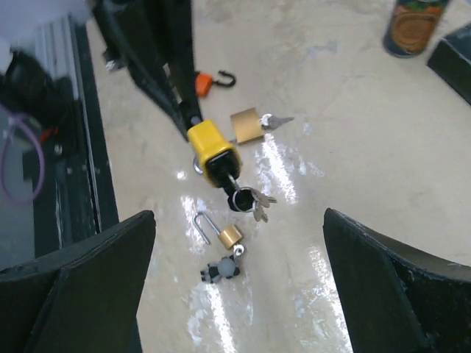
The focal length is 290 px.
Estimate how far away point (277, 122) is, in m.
0.483
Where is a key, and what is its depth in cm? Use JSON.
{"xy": [270, 121], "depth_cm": 47.9}
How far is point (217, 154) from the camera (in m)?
0.203
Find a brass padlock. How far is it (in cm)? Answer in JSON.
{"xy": [247, 128], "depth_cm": 47.6}
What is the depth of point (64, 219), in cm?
49.0
